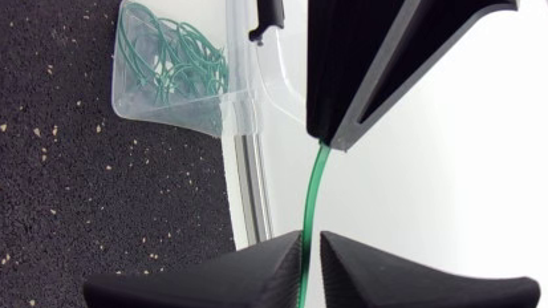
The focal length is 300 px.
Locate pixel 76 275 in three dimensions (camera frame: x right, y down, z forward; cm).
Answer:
(-16.0, 9.3, 18.7)

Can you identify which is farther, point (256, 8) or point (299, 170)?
point (299, 170)

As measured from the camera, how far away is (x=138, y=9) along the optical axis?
0.831ft

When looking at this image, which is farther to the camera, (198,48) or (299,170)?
(299,170)

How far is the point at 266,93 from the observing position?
189 millimetres

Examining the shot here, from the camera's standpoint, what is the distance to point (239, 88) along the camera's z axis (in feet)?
0.691

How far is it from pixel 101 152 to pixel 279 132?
1.275 feet

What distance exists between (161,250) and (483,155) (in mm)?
543

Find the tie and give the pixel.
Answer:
(316, 186)

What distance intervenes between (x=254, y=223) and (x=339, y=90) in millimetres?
494

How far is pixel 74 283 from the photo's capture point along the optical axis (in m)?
0.183

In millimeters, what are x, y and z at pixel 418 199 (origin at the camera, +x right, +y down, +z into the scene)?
(260, 84, 498)

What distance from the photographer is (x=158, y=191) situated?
314 mm

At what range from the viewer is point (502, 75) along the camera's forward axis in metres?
0.452

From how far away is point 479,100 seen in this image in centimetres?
46.8

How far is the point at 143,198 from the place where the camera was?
0.289 m

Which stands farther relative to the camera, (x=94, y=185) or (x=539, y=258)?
(x=539, y=258)

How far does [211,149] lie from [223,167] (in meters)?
0.041
